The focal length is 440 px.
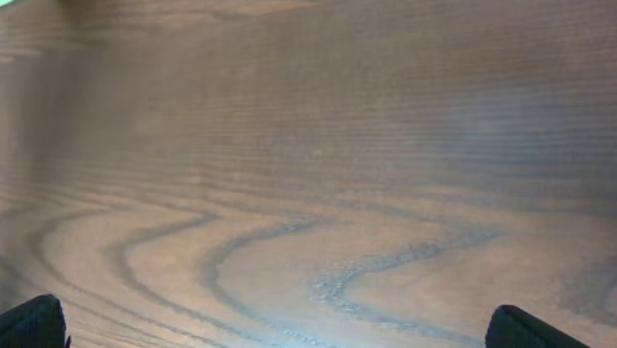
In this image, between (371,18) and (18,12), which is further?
(18,12)

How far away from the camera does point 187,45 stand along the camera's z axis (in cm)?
39.9

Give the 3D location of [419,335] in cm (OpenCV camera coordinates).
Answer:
(6.3, 9.3, 25.6)

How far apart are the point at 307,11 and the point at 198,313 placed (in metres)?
0.25

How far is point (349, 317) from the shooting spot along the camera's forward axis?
273 mm

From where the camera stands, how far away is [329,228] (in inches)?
11.65

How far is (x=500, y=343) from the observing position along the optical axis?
0.300 ft

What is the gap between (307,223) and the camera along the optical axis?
0.995 ft

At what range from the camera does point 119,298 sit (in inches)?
13.58

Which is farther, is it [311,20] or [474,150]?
[311,20]

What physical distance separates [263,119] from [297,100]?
30 mm

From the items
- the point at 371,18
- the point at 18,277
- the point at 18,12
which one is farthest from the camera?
the point at 18,12

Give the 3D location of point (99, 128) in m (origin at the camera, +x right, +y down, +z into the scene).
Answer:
(-0.206, -0.044, 0.413)

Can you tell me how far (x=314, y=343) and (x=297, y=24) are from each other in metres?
0.24

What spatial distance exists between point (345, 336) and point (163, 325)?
142 mm

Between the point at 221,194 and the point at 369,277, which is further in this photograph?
the point at 221,194

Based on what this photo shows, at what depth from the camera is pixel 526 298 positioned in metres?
0.24

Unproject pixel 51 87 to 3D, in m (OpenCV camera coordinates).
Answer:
(-0.286, -0.097, 0.464)

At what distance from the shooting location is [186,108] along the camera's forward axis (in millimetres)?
377

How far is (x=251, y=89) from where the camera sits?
0.36 meters

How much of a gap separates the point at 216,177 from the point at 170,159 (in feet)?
0.17

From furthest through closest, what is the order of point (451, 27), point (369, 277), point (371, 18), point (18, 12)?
point (18, 12) → point (371, 18) → point (451, 27) → point (369, 277)

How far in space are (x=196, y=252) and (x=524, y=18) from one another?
278mm
